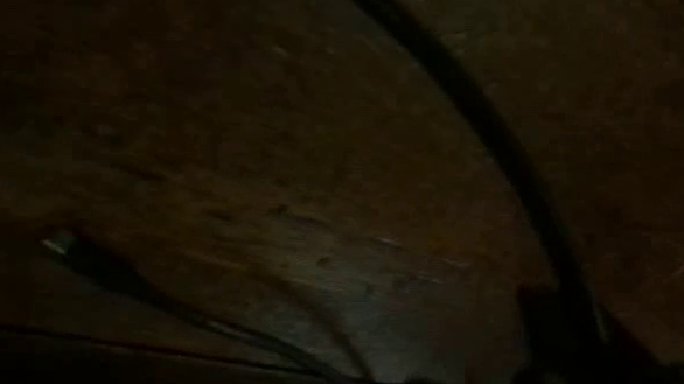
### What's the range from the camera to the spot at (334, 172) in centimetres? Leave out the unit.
28.3

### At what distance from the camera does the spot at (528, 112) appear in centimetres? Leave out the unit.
30.3

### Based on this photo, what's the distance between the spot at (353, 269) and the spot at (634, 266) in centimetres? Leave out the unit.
14.2

